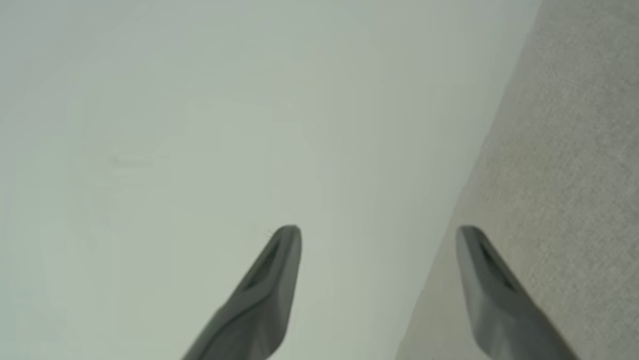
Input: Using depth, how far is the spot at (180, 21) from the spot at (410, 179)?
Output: 42 centimeters.
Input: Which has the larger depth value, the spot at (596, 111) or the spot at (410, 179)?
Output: The spot at (410, 179).
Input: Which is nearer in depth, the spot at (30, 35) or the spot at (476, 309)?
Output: The spot at (476, 309).
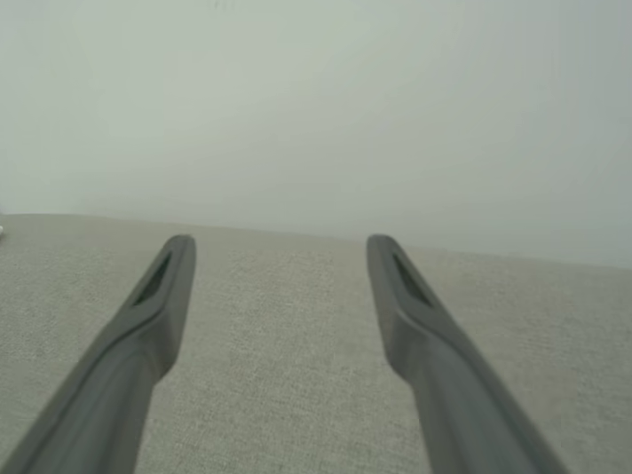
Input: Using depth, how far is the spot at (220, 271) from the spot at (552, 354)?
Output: 27 centimeters.
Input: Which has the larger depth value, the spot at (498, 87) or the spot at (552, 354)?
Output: The spot at (498, 87).
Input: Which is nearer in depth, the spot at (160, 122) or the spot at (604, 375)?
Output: The spot at (604, 375).
